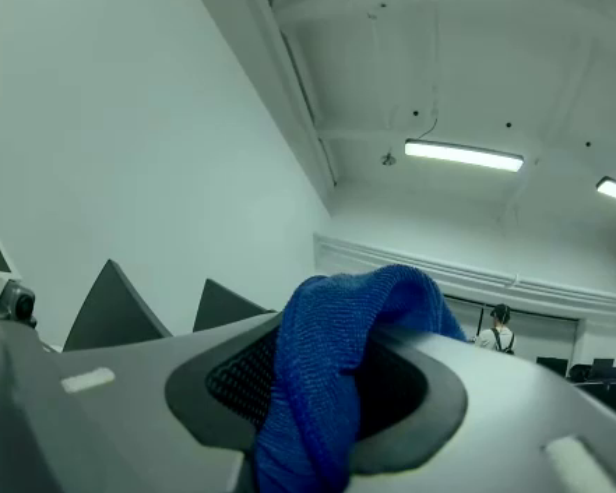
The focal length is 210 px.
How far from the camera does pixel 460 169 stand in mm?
2264

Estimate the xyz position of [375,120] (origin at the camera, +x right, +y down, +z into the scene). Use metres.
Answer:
(0.840, -1.579, 2.281)

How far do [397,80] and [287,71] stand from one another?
47.64 inches

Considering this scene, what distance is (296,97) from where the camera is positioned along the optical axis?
2.104 meters

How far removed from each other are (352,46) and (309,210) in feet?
6.596

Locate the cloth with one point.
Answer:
[313, 447]

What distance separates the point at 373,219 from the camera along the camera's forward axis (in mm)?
3122

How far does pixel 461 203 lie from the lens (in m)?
2.648

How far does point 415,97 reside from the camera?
1.754 m

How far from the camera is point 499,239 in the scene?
89.93 inches

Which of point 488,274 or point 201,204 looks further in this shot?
point 488,274

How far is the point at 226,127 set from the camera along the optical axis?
137.0cm

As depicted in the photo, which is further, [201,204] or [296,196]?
[296,196]

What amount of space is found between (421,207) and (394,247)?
774mm

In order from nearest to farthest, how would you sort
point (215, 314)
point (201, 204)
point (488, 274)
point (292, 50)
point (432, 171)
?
1. point (215, 314)
2. point (201, 204)
3. point (292, 50)
4. point (488, 274)
5. point (432, 171)

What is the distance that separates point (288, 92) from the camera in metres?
2.086

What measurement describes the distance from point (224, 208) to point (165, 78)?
97.6 centimetres

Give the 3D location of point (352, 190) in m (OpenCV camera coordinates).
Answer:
(0.762, -0.948, 3.450)
